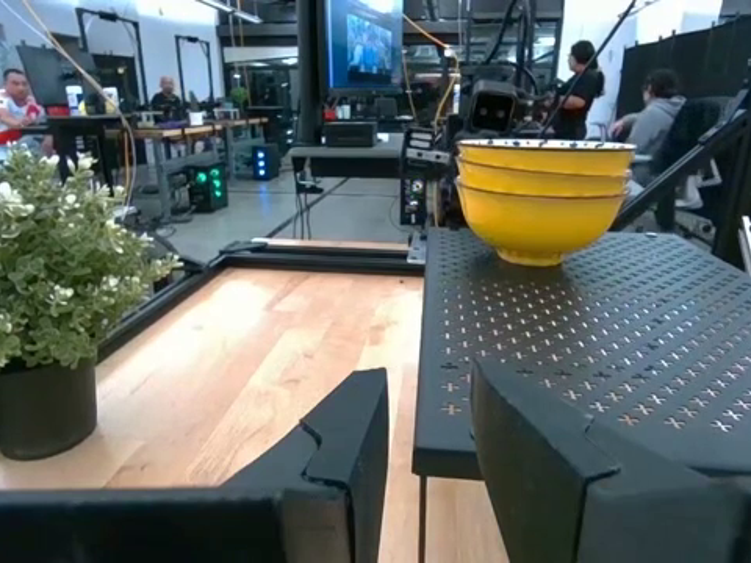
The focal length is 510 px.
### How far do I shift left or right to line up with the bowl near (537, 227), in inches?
3.7 inches to the right.

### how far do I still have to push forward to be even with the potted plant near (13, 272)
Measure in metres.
0.177 metres.

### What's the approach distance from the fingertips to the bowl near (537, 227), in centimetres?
22.5 centimetres.

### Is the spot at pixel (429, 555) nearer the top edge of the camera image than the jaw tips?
No.

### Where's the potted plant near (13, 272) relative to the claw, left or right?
Left.

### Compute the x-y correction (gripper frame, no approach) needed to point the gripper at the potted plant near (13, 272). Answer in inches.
8.7 inches to the left; 1.4 inches down.

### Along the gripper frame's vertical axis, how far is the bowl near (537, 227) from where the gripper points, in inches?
0.8 inches down.

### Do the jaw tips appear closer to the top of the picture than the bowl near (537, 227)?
No.

